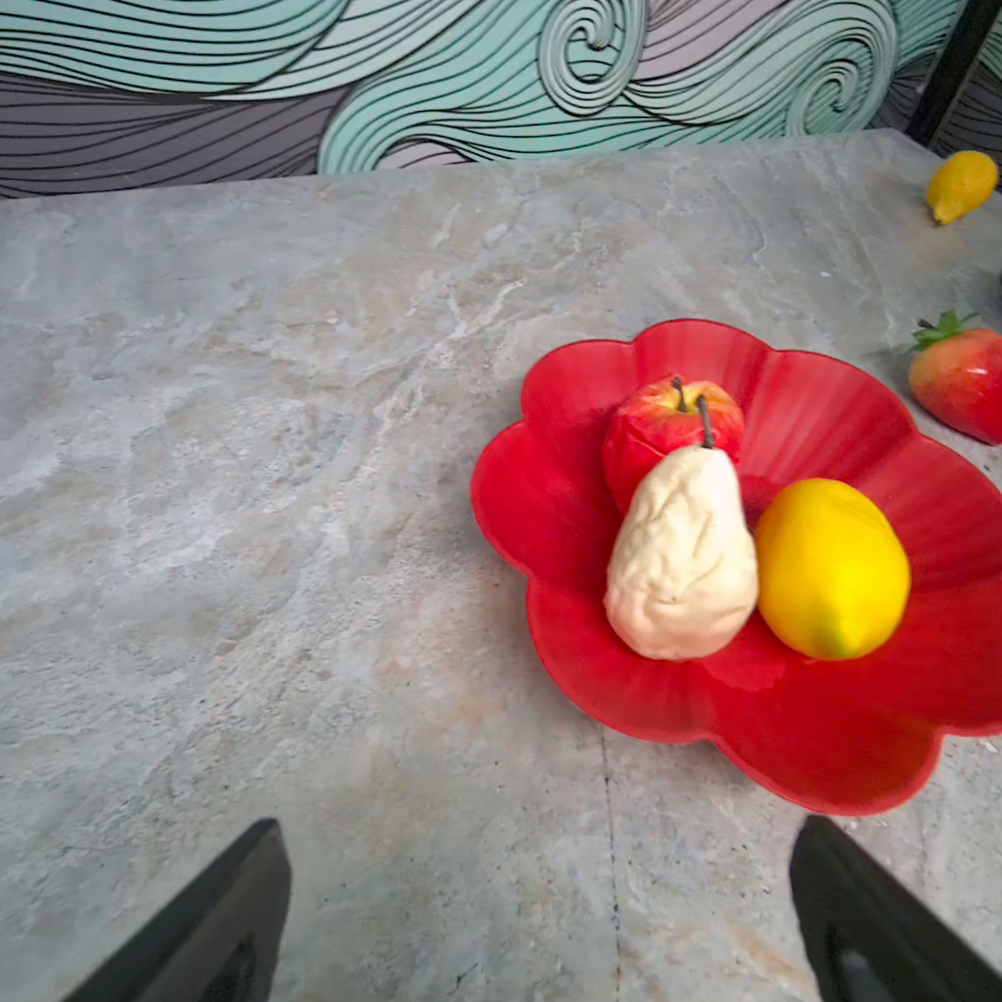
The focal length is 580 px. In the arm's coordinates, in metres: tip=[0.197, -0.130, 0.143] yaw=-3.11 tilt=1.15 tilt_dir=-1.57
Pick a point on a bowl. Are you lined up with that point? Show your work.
Bowl: at (838, 730)
Going straight down, the gripper lands at: (501, 938)
Gap right in the picture ≈ 0.132 m
Gap up in the picture ≈ 0.062 m
Picture right, in the arm's axes = (cos(yaw), sin(yaw)) = (cos(-3.11), sin(-3.11)) = (-1.000, -0.032)
Picture up, in the arm's axes = (-sin(yaw), cos(yaw)) = (0.032, -1.000)
Move = gap right * picture right + gap up * picture up = 0.132 * (-1.000, -0.032) + 0.062 * (0.032, -1.000) = (-0.130, -0.066) m
Target = tip + move = (0.197, -0.130) + (-0.130, -0.066) = (0.067, -0.196) m
Length of the move = sqrt((-0.130)^2 + (-0.066)^2) = 0.146 m
Lined up (within 0.02 m)? 0.146 >= 0.02, so no
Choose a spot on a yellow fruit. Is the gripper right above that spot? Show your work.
Yellow fruit: at (826, 542)
Going straight down, the gripper lands at: (501, 938)
Gap right in the picture ≈ 0.130 m
Gap up in the picture ≈ 0.123 m
Picture right, in the arm's axes = (cos(yaw), sin(yaw)) = (cos(-3.11), sin(-3.11)) = (-1.000, -0.032)
Picture up, in the arm's axes = (-sin(yaw), cos(yaw)) = (0.032, -1.000)
Move = gap right * picture right + gap up * picture up = 0.130 * (-1.000, -0.032) + 0.123 * (0.032, -1.000) = (-0.126, -0.127) m
Target = tip + move = (0.197, -0.130) + (-0.126, -0.127) = (0.071, -0.257) m
Length of the move = sqrt((-0.126)^2 + (-0.127)^2) = 0.179 m
Lined up (within 0.02 m)? 0.179 >= 0.02, so no
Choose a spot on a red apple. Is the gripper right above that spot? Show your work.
Red apple: at (652, 422)
Going straight down, the gripper lands at: (501, 938)
Gap right in the picture ≈ 0.062 m
Gap up in the picture ≈ 0.180 m
Picture right, in the arm's axes = (cos(yaw), sin(yaw)) = (cos(-3.11), sin(-3.11)) = (-1.000, -0.032)
Picture up, in the arm's axes = (-sin(yaw), cos(yaw)) = (0.032, -1.000)
Move = gap right * picture right + gap up * picture up = 0.062 * (-1.000, -0.032) + 0.180 * (0.032, -1.000) = (-0.056, -0.182) m
Target = tip + move = (0.197, -0.130) + (-0.056, -0.182) = (0.141, -0.312) m
Length of the move = sqrt((-0.056)^2 + (-0.182)^2) = 0.190 m
Lined up (within 0.02 m)? 0.190 >= 0.02, so no
